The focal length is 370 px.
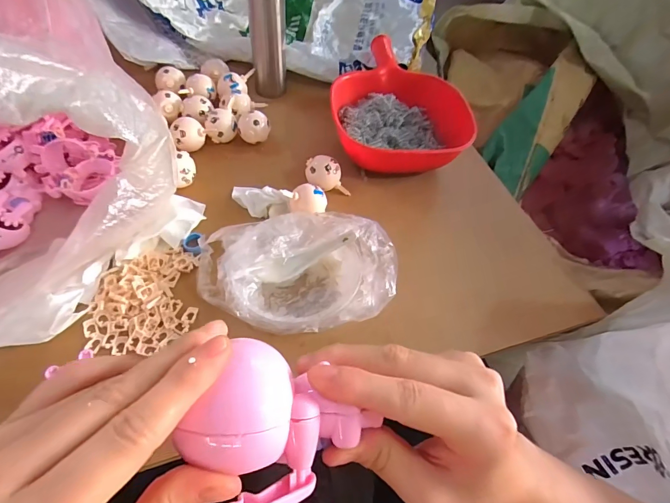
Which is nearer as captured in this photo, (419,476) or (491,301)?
(419,476)

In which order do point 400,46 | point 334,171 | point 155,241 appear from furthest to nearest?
point 400,46, point 334,171, point 155,241

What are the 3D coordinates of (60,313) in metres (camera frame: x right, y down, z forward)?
(-0.278, 0.063, 0.373)

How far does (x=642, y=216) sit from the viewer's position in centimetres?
50.2

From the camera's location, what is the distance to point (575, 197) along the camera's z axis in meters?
0.773

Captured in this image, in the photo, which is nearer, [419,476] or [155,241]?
[419,476]

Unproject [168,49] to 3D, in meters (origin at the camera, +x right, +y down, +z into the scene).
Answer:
(-0.304, -0.368, 0.672)

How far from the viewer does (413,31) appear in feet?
2.361

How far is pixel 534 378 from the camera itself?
0.601 meters

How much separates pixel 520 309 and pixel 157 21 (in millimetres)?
792

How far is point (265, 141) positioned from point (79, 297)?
1.109 ft

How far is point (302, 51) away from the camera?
65.6 centimetres

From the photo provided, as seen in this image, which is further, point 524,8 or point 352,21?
point 352,21

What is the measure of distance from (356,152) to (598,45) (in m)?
0.528

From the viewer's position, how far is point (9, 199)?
1.488 ft

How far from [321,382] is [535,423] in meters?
0.596

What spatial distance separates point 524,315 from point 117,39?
0.758 m

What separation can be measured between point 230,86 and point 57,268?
1.259ft

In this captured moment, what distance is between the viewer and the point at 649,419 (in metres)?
0.345

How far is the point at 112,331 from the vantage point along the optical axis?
0.398 m

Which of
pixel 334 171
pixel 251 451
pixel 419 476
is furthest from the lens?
pixel 334 171

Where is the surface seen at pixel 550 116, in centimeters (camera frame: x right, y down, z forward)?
(37.5, -23.6, 64.3)

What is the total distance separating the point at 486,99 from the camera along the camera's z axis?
2.364 ft
